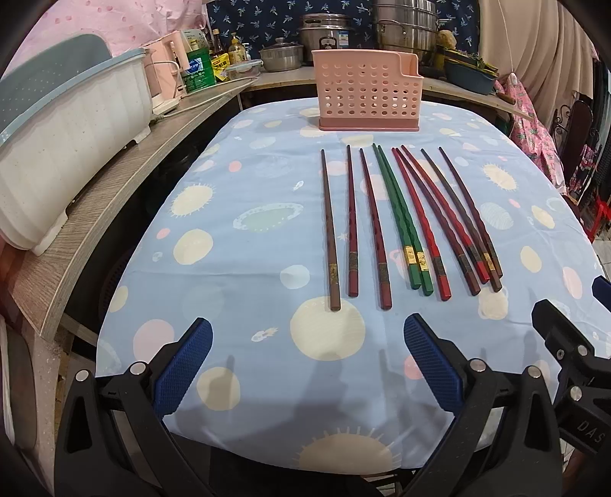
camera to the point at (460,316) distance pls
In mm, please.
153
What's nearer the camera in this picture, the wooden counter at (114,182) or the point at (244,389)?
point at (244,389)
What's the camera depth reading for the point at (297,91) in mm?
633
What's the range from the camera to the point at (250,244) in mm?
225
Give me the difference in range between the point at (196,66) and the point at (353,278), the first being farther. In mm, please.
374
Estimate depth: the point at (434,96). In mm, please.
585
